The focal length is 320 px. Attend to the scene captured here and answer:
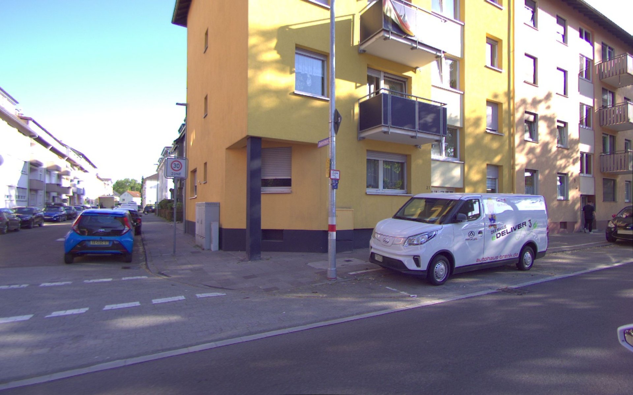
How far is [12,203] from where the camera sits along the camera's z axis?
31.3 meters

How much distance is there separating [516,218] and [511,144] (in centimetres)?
882

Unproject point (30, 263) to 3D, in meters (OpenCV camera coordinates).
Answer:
(-7.58, 1.61, 8.52)

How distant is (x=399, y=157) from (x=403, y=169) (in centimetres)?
46

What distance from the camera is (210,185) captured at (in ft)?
41.5

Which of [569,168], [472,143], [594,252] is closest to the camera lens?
[594,252]

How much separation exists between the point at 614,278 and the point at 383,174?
22.8ft

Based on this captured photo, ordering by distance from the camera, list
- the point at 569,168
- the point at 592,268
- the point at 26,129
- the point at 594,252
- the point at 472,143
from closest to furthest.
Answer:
the point at 592,268 → the point at 594,252 → the point at 472,143 → the point at 569,168 → the point at 26,129

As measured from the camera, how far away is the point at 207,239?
11.4m

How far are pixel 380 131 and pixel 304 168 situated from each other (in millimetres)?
2615

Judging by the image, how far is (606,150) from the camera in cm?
2002

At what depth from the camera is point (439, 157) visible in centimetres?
1324

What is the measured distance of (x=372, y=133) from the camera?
10.4m

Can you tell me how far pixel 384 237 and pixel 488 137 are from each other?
10.3 meters

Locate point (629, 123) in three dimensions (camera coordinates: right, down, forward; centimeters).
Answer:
(1930, -456, 2018)

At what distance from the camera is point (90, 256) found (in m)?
9.85

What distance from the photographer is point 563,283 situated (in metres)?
6.97

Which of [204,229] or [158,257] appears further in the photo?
[204,229]

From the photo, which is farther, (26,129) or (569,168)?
(26,129)

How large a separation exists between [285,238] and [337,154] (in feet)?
10.2

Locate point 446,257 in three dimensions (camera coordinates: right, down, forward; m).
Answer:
(2.70, 1.17, 6.88)

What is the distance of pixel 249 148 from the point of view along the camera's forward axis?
29.7 ft
